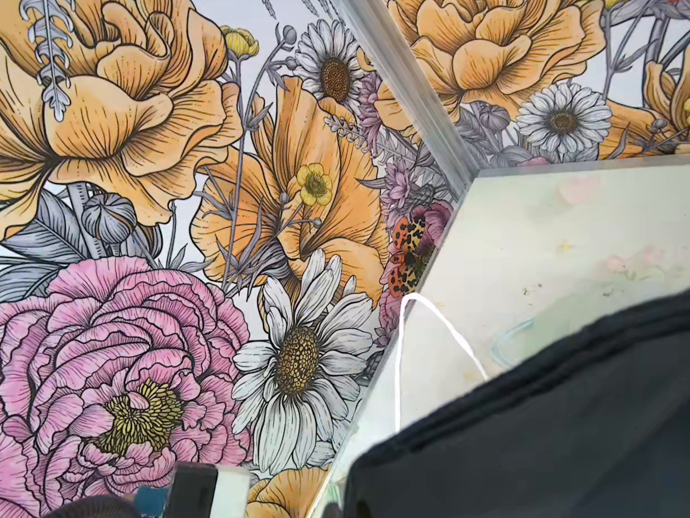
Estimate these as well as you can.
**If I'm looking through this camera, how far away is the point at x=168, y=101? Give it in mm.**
432

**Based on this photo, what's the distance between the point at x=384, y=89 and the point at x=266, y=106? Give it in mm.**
208

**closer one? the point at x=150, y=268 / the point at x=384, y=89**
point at x=150, y=268

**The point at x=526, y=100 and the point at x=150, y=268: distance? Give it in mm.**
548

